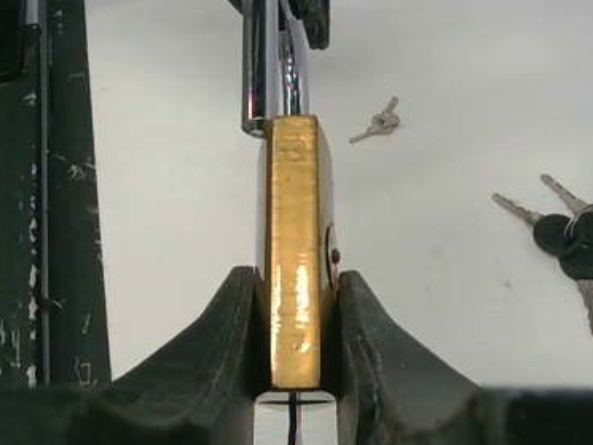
1. Looking at this photo, what's the depth of the spot at pixel (x=378, y=122)? Measure in millimetres. Reply in plain English.
From the viewpoint of this photo, the spot at pixel (x=378, y=122) is 448 millimeters away.
2. For this image, determine the depth of the spot at pixel (x=94, y=319). Measure in millimetres. Reply in plain English.
The camera sees the spot at pixel (x=94, y=319) at a depth of 386 millimeters.
3. the depth at the spot at pixel (x=297, y=77)? Measure in millimetres. Reply in plain English.
Relative to the camera, the spot at pixel (x=297, y=77) sits at a depth of 140 millimeters.
4. Which of the spot at pixel (x=244, y=364) and the spot at pixel (x=479, y=315) is at the greater distance from the camera? Reply in plain English.
Of the spot at pixel (x=244, y=364) and the spot at pixel (x=479, y=315), the one with the larger depth is the spot at pixel (x=479, y=315).
5. depth from camera for the spot at pixel (x=466, y=211)
Measure in millimetres. Reply in plain English.
Along the camera's viewing axis, the spot at pixel (x=466, y=211) is 400 millimeters out.
6. Give me the direct distance from the spot at pixel (x=479, y=315) to the spot at pixel (x=378, y=122). Measure in millimetres. Reply in plain English.
Between the spot at pixel (x=479, y=315) and the spot at pixel (x=378, y=122), the distance is 160 millimeters.
7. What distance is the spot at pixel (x=576, y=276) from the camera at? Measure in millimetres. Reply in plain English.
Relative to the camera, the spot at pixel (x=576, y=276) sits at a depth of 362 millimeters.
8. What distance is there between the spot at pixel (x=297, y=77) and the spot at pixel (x=244, y=364)? Measure in millimetres. Reply in plain English.
The distance separating the spot at pixel (x=297, y=77) and the spot at pixel (x=244, y=364) is roughly 66 millimeters.
